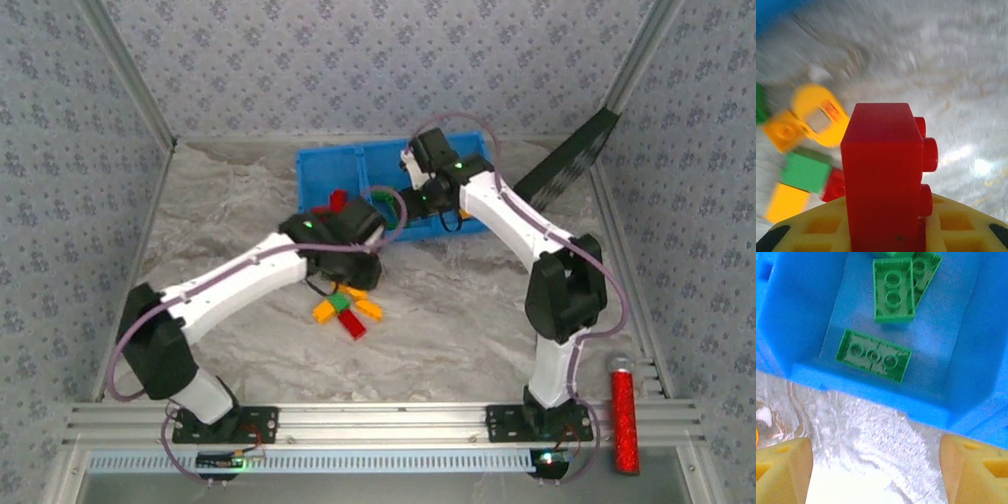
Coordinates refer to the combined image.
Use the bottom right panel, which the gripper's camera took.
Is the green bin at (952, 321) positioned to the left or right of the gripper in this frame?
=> Right.
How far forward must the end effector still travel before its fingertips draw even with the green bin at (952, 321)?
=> Approximately 151 mm.
